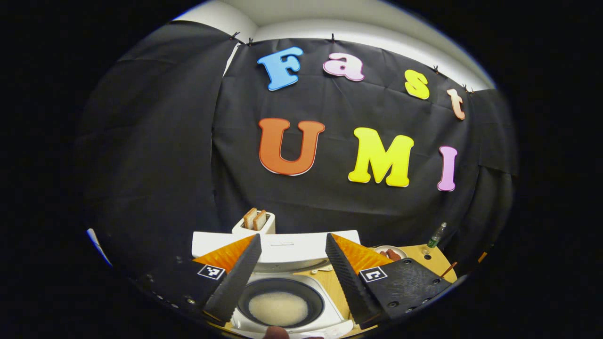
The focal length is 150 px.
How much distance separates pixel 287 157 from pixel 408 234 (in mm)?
812

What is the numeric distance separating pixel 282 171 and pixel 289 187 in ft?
0.304

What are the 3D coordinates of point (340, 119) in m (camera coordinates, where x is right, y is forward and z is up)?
(0.186, 0.641, 0.275)

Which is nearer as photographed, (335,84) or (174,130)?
(174,130)

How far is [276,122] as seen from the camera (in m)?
0.661

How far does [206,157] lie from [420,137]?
1.072 meters

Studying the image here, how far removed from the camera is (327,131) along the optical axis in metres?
0.657

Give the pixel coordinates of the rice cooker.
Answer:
[288,308]

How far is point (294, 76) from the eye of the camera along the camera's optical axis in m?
0.618

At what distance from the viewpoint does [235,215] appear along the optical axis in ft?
2.425

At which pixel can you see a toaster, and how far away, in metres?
(254, 225), 0.480 metres

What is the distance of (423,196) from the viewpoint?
22.78 inches

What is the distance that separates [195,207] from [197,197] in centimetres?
5.7

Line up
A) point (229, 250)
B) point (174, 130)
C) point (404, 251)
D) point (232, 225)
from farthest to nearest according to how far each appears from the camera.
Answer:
point (232, 225)
point (404, 251)
point (174, 130)
point (229, 250)

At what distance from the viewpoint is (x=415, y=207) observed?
59.2 cm

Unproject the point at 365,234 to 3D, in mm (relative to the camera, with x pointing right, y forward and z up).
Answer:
(343, 672, -368)

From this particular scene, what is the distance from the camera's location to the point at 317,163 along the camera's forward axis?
0.678 metres

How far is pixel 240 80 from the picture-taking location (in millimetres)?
605

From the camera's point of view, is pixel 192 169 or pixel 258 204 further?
pixel 258 204
